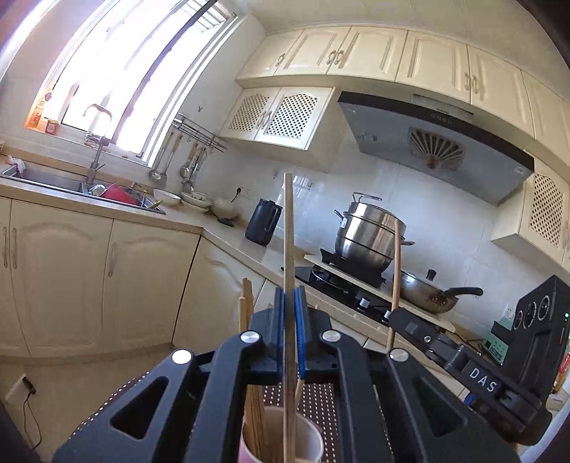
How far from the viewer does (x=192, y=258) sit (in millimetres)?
931

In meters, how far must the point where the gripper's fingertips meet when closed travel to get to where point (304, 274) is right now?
0.723

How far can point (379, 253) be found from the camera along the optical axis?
786 mm

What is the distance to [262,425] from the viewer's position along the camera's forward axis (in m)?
0.147

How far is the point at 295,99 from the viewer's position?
1084mm

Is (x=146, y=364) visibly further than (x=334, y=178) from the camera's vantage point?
No

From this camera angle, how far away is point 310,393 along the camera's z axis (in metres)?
0.327

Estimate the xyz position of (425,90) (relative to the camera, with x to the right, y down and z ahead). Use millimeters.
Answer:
(603, -641, 644)

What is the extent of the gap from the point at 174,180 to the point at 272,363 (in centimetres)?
142.9

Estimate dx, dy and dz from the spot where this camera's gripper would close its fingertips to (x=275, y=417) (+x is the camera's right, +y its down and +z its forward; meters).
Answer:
(-0.010, 0.138, 0.029)

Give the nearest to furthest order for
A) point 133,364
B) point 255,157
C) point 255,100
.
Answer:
point 133,364 → point 255,100 → point 255,157

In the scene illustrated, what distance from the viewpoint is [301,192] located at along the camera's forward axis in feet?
4.468

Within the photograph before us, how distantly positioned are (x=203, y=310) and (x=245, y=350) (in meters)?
0.942

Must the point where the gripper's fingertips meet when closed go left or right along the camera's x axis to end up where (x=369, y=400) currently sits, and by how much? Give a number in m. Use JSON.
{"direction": "right", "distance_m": 0.023}

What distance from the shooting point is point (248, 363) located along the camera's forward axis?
67 millimetres

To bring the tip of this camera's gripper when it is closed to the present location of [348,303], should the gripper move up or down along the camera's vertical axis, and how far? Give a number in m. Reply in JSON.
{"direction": "down", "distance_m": 0.182}

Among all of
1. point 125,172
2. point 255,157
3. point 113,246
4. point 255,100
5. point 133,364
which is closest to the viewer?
point 113,246

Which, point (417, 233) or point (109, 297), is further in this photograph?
point (417, 233)

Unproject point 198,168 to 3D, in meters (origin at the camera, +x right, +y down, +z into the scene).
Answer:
(-0.596, -0.468, 1.342)

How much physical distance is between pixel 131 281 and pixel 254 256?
514mm

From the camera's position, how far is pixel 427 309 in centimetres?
62.5

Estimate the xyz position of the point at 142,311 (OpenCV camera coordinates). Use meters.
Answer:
(-0.635, 0.319, 0.774)

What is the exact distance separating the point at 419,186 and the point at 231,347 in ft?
4.061

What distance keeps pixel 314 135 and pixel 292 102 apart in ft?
0.993

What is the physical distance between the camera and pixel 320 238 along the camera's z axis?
1275 millimetres

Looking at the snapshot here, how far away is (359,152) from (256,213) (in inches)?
27.86

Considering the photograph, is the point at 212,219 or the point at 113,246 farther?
the point at 212,219
